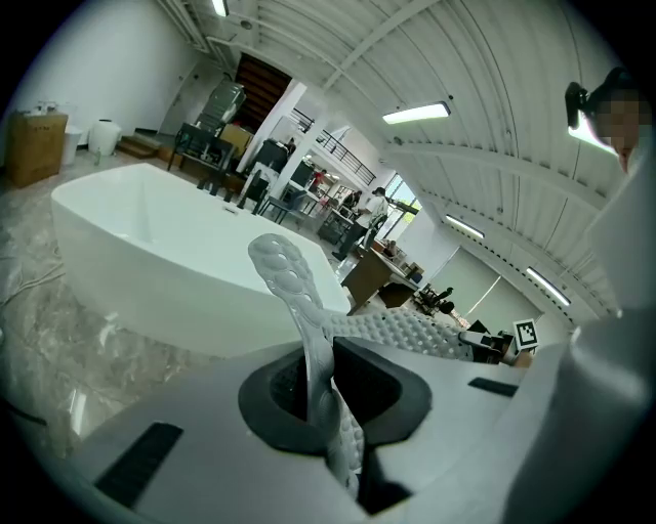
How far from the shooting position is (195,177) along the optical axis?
210.3 cm

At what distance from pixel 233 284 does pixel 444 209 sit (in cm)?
526.6

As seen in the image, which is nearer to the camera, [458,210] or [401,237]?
[458,210]

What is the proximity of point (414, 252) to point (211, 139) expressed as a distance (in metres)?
6.55

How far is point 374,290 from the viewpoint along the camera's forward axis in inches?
62.72

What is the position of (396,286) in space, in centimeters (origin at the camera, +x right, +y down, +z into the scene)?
(97.9, 36.4, 214.5)

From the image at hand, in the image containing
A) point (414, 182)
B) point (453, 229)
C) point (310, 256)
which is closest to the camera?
point (310, 256)

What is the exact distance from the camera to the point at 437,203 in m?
3.73

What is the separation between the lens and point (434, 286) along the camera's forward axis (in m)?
5.00

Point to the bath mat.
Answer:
[308,307]

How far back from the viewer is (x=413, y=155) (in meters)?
2.82

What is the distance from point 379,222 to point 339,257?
111.3 cm

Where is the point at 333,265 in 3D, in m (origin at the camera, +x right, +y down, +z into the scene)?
(0.085, 0.083, 2.922)

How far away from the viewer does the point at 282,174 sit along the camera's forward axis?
2.76m

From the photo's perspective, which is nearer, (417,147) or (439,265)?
(417,147)

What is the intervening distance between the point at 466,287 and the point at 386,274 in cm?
482.3

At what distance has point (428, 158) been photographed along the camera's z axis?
2.53m

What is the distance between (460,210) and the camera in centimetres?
317.0
